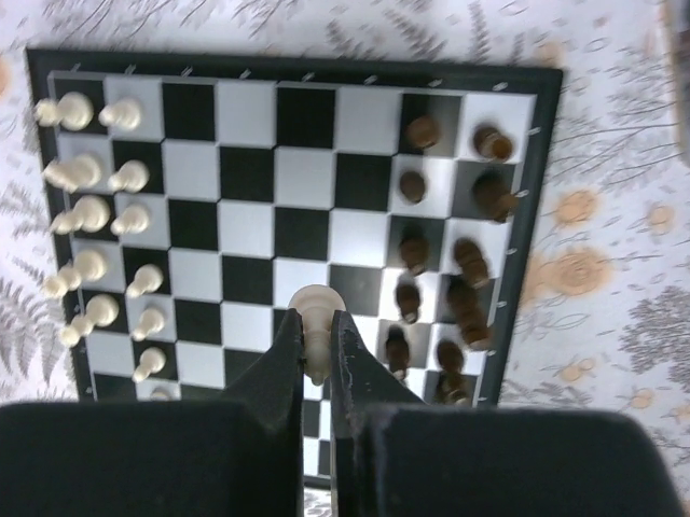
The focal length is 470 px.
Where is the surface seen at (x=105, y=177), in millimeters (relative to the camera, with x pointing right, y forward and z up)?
(-139, 263, 47)

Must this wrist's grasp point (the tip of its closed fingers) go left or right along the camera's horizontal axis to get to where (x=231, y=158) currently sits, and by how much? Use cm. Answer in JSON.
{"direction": "left", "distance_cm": 5.5}

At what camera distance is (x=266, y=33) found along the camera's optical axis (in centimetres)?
24.7

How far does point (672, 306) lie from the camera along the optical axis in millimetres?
275

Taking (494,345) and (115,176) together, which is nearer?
(115,176)

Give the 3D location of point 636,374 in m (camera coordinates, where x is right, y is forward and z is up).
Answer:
(0.179, 0.292, -0.071)

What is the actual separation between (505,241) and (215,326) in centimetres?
17.9

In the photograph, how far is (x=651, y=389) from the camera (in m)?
0.294

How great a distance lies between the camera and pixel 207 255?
274 millimetres

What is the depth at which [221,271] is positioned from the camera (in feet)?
0.905

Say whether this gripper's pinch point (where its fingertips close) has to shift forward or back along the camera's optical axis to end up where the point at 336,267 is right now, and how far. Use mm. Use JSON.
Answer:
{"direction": "forward", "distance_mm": 120}

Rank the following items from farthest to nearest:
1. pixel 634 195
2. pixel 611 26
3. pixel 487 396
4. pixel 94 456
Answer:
pixel 487 396 > pixel 634 195 > pixel 611 26 > pixel 94 456

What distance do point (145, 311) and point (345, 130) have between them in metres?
0.166

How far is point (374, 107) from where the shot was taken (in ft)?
0.784

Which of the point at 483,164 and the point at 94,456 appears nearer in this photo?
the point at 94,456

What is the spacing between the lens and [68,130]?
0.256 m

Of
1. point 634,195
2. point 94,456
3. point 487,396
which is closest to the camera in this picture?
point 94,456

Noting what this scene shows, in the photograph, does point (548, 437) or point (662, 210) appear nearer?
point (548, 437)

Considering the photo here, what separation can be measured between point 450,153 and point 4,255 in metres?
0.298

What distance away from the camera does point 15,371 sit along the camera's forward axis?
1.108 feet

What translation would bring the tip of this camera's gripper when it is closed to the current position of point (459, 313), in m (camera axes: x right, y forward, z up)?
(0.065, 0.089, -0.008)

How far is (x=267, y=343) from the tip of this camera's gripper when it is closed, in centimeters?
15.0

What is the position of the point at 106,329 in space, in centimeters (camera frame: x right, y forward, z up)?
(-15.7, 29.7, -4.6)

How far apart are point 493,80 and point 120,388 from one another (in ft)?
0.981

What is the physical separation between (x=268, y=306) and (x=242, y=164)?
0.086 meters

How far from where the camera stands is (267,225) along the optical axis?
0.866ft

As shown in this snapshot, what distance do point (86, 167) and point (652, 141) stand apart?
30.5cm
